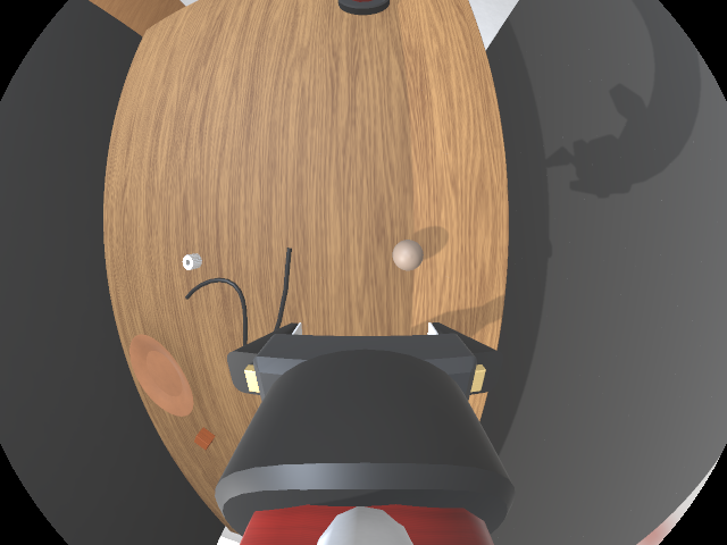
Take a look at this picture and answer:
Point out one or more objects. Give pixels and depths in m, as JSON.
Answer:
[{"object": "ball", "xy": [408, 254], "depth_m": 0.284}, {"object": "block", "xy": [205, 438], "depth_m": 0.373}, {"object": "gear", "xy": [192, 261], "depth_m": 0.312}, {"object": "plate", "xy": [160, 376], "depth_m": 0.376}]

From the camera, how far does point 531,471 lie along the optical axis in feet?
1.217

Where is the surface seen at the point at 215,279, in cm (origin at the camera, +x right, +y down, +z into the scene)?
(-22.3, 1.1, 33.2)

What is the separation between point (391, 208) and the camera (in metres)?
0.313

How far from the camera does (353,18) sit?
0.853ft

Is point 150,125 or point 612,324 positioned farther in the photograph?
point 150,125

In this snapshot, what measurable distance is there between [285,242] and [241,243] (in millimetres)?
70

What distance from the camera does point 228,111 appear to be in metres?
0.295

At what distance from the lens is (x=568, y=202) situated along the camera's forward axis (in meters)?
0.360

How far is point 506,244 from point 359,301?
0.732 feet

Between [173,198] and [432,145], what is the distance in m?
0.412

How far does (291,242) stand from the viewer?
0.325 m

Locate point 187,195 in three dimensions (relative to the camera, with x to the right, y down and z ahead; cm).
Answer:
(-28.1, -12.3, 31.9)

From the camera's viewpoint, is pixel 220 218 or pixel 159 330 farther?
pixel 159 330

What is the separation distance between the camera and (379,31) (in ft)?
0.868

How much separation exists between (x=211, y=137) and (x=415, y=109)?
31.0 cm

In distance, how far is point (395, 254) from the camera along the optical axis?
293 mm

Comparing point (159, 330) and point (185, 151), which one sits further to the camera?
point (159, 330)
